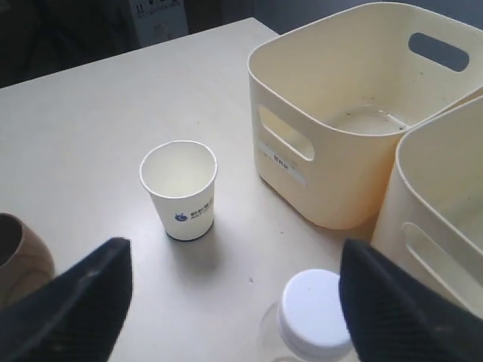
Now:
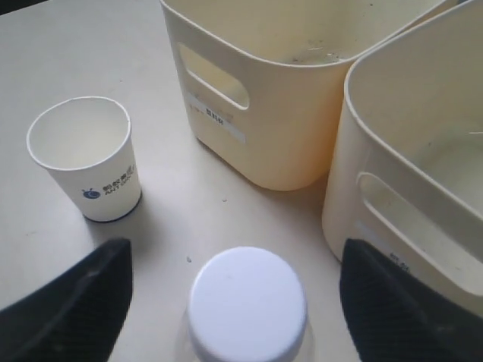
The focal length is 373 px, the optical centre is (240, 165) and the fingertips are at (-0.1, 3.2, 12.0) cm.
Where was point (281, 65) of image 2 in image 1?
[345, 132]
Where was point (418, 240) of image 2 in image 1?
[451, 283]
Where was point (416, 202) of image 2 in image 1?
[447, 249]
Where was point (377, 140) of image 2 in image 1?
[420, 200]
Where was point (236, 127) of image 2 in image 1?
[299, 173]
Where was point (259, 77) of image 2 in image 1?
[325, 139]
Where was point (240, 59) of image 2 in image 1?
[311, 124]
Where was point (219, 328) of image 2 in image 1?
[303, 320]
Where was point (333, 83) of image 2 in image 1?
[386, 147]
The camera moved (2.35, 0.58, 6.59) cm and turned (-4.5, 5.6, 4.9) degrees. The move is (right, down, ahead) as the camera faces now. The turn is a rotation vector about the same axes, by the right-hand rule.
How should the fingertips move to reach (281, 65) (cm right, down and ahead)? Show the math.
In image 1: (345, 132)
Lens distortion: small
Corrected for the turn = (345, 132) rotated by (4.5, -5.6, -4.9) degrees = (303, 96)
Shift in y = 96 - 65 = 31 px
Pixels from centre = 96 - 165 = -69 px
Depth = (focal length · move down - pixels from centre · move ahead) / shift = (373 · 0.58 - (-69) · 6.59) / 31 = (216.34 - (-454.71)) / 31 = 671.05 / 31 = 21.6 cm
Right of the camera = (x - centre x) · depth / focal length = (281 - 240) · 21.6 / 373 = 2.4 cm
Down from the camera = (y - centre y) · depth / focal length = (65 - 165) · 21.6 / 373 = -5.8 cm
Offset = (right, down, depth) - fingertips = (2.4, -5.8, 21.6) - (-0.1, 3.2, 12.0) = (2.5, -9.0, 9.6) cm
Between the fingers? no
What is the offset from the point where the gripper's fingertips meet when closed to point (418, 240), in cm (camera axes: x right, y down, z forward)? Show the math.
In image 1: (451, 283)
Lens distortion: small
Corrected for the turn = (451, 283) rotated by (4.5, -5.6, -4.9) degrees = (409, 231)
Shift in x = 409 - 418 = -9 px, too small to triangulate
Depth ≈ 30.7 cm
Right of the camera ≈ 14.5 cm
Down from the camera ≈ 6.1 cm
Offset = (right, down, depth) - fingertips = (14.5, 6.1, 30.7) - (-0.1, 3.2, 12.0) = (14.6, 2.9, 18.7) cm
Between the fingers? no
